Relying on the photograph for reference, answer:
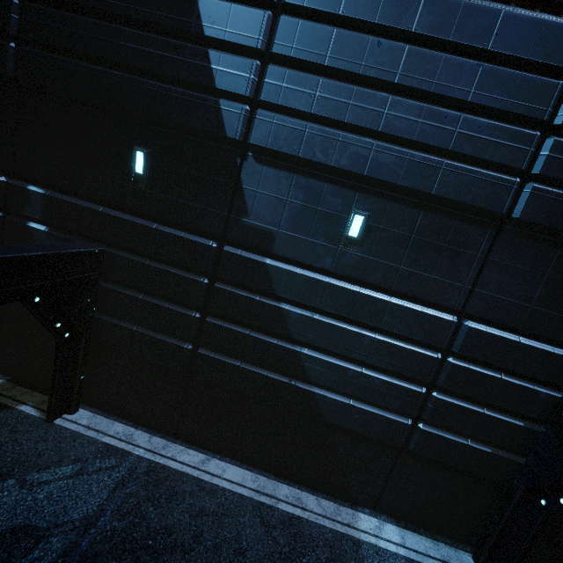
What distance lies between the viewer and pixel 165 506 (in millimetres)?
6469

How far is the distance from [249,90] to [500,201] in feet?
19.3

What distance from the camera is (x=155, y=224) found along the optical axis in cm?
709

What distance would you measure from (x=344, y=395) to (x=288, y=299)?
9.54ft

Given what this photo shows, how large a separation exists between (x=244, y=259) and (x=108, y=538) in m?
6.31

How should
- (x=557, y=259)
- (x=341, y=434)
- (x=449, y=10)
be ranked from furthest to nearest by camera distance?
(x=341, y=434)
(x=557, y=259)
(x=449, y=10)

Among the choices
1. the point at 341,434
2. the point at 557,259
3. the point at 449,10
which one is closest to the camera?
the point at 449,10

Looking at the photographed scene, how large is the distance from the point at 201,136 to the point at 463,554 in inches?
495

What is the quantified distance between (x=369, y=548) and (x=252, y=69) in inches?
452

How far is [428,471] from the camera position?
24.3 ft

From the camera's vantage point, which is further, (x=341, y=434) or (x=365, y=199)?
(x=341, y=434)

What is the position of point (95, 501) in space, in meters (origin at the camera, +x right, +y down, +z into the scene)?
(-4.06, 4.81, 6.15)

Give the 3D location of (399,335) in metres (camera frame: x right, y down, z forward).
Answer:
(2.83, 1.30, 6.74)

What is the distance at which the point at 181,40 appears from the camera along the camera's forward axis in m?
6.40

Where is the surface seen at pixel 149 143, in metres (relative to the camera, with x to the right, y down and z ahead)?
(-3.25, -3.38, 6.90)

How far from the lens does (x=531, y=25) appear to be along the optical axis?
210 inches

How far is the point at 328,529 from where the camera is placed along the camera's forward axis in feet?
23.1

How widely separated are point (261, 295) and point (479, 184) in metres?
5.38

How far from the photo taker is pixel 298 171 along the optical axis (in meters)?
6.55

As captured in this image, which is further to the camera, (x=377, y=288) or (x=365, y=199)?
(x=377, y=288)

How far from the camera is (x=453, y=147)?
586 centimetres

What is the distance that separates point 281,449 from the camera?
7875mm
